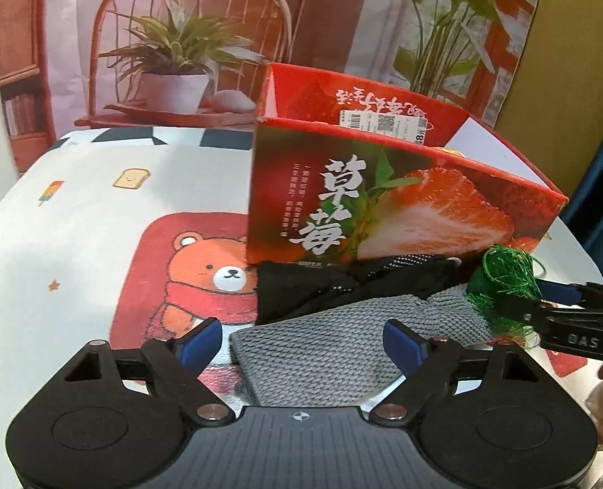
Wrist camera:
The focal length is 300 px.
[INFO] table (x, y): x=85, y=253
[INFO] the point at x=317, y=296 camera depth: 20 centimetres.
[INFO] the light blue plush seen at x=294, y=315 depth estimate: No light blue plush visible.
[INFO] pixel of the grey knit cloth: x=340, y=350
